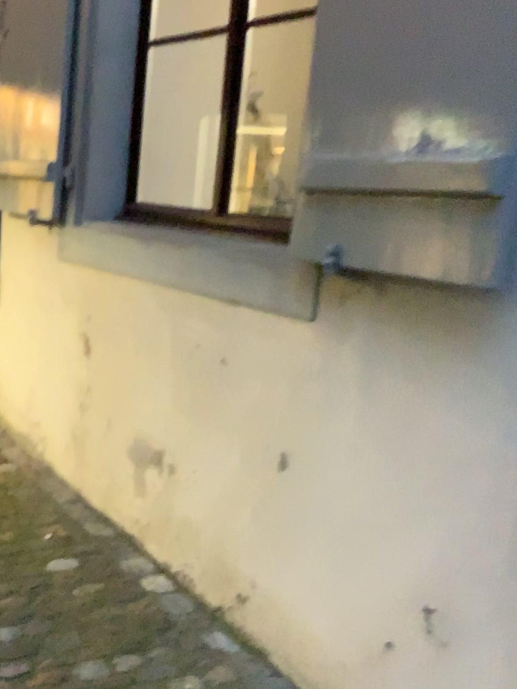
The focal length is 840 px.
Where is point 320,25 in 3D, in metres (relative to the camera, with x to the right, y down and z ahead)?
(0.14, -0.73, 1.92)

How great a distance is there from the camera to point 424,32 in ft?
5.42

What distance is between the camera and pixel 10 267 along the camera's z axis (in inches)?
142

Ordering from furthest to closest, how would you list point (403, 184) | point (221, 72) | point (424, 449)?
point (221, 72), point (424, 449), point (403, 184)

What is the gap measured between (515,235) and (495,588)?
0.68 m

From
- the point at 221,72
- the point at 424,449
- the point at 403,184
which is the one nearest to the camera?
the point at 403,184

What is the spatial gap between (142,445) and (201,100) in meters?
1.44

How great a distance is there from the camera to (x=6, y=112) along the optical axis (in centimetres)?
347

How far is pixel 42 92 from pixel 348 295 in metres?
1.84

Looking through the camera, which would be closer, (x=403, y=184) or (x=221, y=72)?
(x=403, y=184)

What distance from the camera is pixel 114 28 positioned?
302 centimetres

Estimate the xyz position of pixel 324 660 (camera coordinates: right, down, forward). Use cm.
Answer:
(16, 76, 203)

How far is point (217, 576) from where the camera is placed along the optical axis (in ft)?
7.87

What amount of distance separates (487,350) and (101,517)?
1.70 metres

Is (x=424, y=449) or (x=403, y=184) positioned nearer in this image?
(x=403, y=184)

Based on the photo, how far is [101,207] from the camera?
3122 mm

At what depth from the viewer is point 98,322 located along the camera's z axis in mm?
2956

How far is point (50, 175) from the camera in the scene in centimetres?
315

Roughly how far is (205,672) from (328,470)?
61 centimetres

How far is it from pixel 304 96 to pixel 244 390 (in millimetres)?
775

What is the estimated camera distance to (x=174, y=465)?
2.57 m

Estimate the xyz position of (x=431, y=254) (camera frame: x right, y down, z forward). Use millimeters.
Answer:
(337, -173, 1632)
